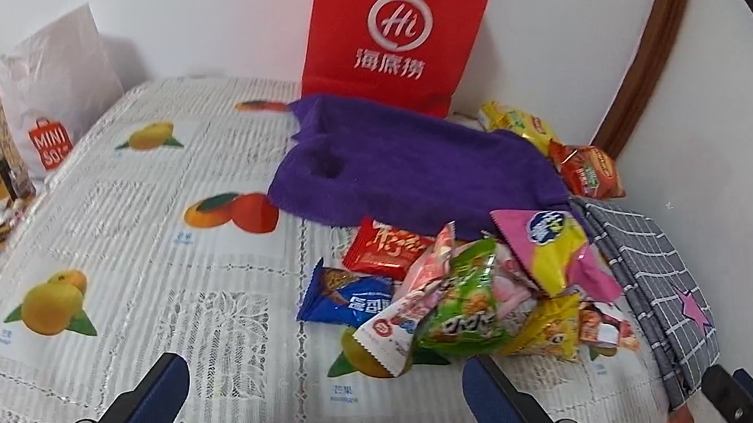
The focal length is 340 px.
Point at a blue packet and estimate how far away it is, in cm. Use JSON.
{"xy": [339, 297], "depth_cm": 22.9}
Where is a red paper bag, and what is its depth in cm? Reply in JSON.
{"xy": [398, 10], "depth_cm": 33.8}
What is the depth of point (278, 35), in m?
0.461
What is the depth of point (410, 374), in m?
0.210
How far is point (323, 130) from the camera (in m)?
0.367
